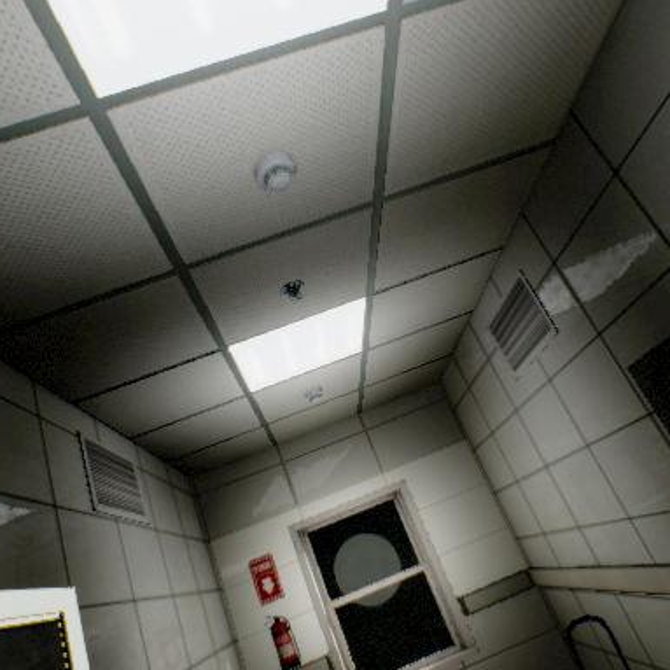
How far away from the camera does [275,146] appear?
2.14 metres

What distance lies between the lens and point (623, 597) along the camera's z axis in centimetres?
401

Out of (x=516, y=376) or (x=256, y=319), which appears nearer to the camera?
(x=256, y=319)

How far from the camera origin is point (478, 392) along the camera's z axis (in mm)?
5369

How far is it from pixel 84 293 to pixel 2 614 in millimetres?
1301

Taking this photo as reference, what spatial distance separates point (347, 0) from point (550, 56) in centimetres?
103

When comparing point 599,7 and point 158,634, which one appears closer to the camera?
point 599,7

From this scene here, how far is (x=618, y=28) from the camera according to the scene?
7.47 ft

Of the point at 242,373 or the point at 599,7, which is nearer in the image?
the point at 599,7

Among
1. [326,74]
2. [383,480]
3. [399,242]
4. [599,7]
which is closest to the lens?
[326,74]

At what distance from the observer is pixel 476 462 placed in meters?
6.20

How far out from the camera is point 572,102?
264cm

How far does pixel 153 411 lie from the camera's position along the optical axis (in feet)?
13.2

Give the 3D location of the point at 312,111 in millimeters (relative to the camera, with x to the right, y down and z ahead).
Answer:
(-86, -825, 2055)

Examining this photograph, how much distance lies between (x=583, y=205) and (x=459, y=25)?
1.30 metres

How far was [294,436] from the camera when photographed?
620 centimetres

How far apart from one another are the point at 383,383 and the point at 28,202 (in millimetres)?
4179

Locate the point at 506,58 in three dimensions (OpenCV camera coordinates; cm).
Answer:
(67, -108, 221)

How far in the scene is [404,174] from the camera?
103 inches

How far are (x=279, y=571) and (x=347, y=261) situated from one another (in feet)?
13.0

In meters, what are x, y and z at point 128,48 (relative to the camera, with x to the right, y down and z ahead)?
(-0.59, -0.82, 1.58)

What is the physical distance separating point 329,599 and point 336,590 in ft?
0.36

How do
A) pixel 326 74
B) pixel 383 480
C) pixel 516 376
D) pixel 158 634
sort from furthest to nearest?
pixel 383 480
pixel 516 376
pixel 158 634
pixel 326 74
